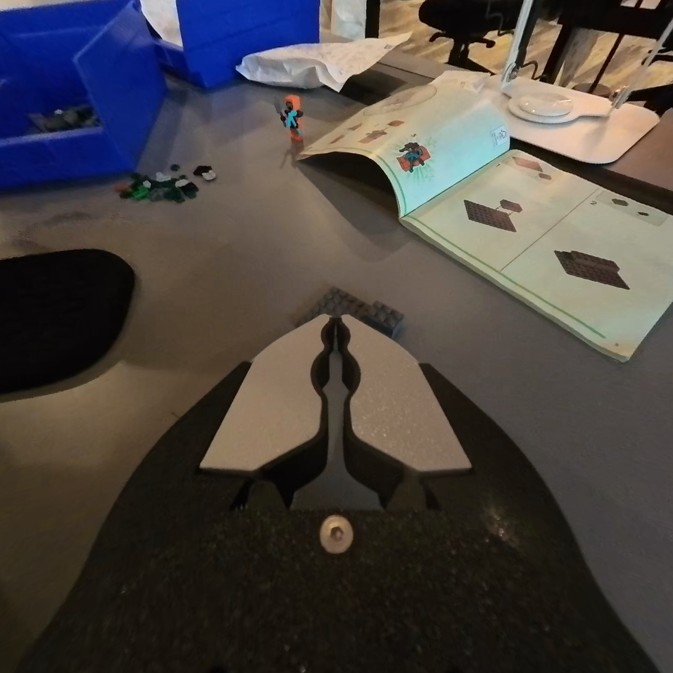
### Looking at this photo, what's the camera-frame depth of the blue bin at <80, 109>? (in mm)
398 millimeters

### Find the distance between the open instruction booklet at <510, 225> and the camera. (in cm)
25.5 centimeters

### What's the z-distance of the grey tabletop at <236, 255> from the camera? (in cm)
26.0 centimeters

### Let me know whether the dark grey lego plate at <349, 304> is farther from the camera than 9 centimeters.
yes

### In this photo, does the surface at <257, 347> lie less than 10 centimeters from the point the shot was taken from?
no

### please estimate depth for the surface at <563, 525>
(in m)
0.054 meters

